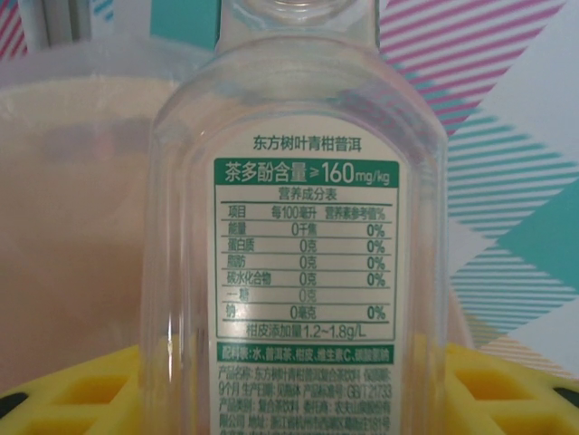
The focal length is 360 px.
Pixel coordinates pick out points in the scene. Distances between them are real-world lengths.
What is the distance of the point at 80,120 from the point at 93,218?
8.2cm

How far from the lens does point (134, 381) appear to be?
0.07 meters

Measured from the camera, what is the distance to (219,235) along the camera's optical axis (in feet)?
0.23

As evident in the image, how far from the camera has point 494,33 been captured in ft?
0.71

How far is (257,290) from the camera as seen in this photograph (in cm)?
6.8

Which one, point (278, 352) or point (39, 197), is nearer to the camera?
point (278, 352)

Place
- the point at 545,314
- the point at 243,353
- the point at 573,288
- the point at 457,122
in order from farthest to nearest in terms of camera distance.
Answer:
the point at 545,314 → the point at 573,288 → the point at 457,122 → the point at 243,353

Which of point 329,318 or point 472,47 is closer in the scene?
point 329,318

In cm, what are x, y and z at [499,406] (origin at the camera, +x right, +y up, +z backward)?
(3.6, -3.1, -5.8)

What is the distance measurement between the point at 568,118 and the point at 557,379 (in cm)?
22.9

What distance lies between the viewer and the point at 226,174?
69 mm

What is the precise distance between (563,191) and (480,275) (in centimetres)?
10.6

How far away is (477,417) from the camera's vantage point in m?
0.06

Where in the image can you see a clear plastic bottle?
(298,227)

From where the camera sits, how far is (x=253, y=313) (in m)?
0.07

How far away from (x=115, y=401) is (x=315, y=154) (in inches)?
2.23

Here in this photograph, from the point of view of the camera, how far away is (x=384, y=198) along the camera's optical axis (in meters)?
0.07

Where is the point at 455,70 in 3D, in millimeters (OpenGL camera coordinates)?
(115, 99, -236)
